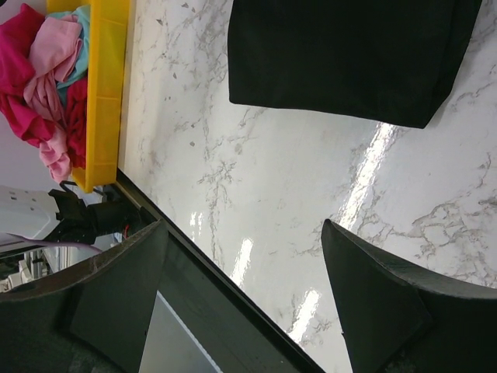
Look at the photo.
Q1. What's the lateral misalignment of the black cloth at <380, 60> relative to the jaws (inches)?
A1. right 3.9 inches

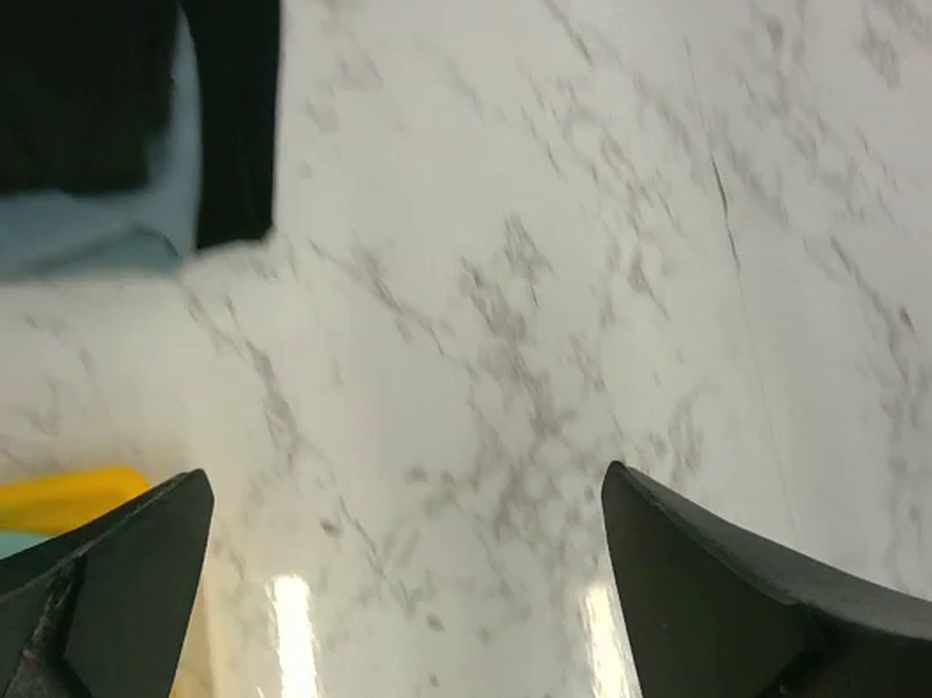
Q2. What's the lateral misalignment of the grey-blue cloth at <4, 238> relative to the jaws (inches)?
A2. left 9.8 inches

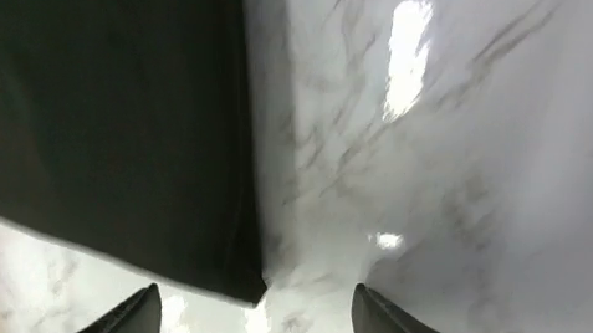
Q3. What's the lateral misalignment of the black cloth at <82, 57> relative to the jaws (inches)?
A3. left 2.3 inches

